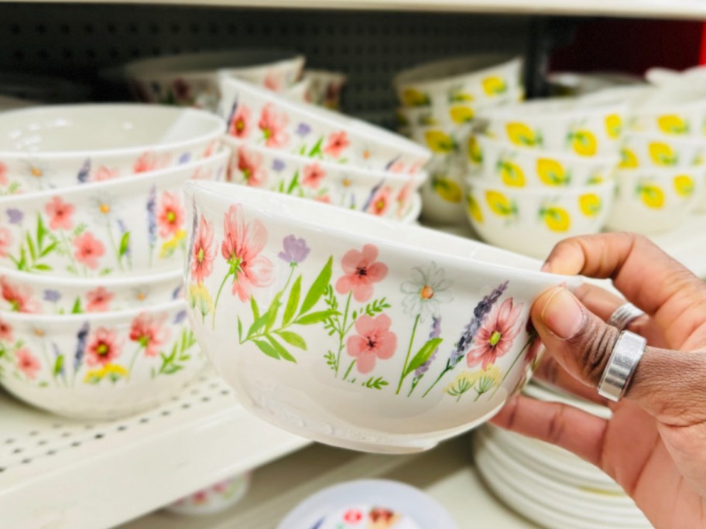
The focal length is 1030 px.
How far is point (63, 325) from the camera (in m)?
0.470
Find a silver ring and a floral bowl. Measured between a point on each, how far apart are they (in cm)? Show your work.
Silver ring: at (622, 365), depth ≈ 38.5 cm
Floral bowl: at (357, 319), depth ≈ 36.0 cm
Gap across the image ≈ 10.0 cm
Depth gap = 38.5 - 36.0 = 2.5 cm
Total distance = √(gap across the image² + depth gap²) = √(10.0² + 2.5²) = 10.3 cm
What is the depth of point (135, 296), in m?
0.483
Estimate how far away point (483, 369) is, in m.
0.381
